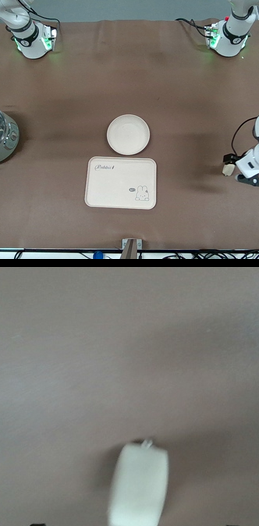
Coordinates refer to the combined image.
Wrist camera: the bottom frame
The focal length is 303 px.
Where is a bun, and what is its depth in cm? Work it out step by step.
Location: (138, 488)
Opposite edges: (112, 482), (167, 491)
Apparent span = sqrt((167 - 112)**2 + (491 - 482)**2) = 56 px
Real span ~ 4.0 cm
Depth = focal length * real span / apparent span = 303 * 4.0 / 56 = 21.6 cm
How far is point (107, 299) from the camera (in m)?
0.213
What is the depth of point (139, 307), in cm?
21.5
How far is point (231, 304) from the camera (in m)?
0.216
